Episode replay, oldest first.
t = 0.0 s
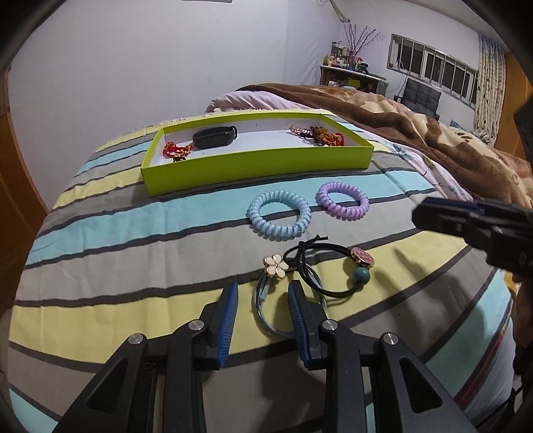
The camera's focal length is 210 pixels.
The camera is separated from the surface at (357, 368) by 5.1cm.
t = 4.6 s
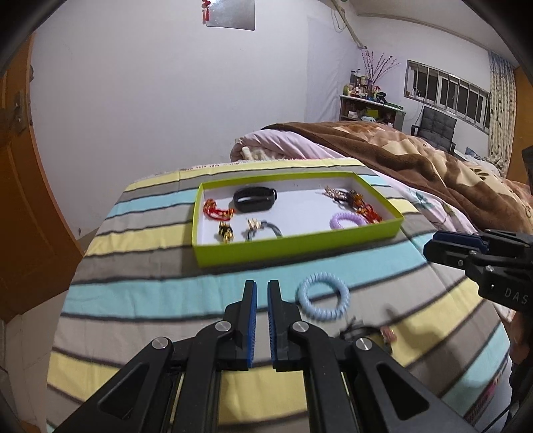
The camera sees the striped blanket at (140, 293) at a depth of 18.8cm.
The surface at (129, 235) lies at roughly 26.0cm from the camera.
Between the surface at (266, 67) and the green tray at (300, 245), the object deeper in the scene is the surface at (266, 67).
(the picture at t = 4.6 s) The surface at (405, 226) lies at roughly 27.3cm from the camera.
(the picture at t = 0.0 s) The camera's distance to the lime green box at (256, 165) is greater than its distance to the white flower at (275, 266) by 7.6cm.
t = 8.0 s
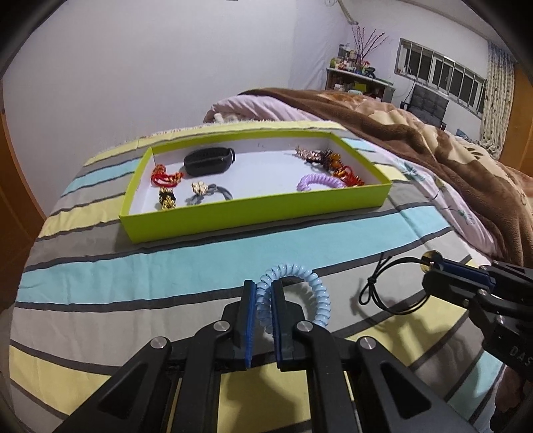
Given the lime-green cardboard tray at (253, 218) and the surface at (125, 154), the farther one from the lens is the surface at (125, 154).
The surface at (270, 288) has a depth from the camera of 11.8cm.
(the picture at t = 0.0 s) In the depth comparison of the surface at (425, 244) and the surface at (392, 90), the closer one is the surface at (425, 244).
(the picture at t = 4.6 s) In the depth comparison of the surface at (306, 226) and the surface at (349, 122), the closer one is the surface at (306, 226).
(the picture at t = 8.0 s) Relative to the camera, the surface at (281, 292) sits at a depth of 10.5cm.
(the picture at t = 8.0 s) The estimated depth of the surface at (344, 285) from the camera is 14.9cm.
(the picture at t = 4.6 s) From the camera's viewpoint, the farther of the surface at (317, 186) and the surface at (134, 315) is the surface at (317, 186).
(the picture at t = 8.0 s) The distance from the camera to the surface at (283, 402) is 9.1cm.
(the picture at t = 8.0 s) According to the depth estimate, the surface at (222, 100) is 60.5cm from the camera.
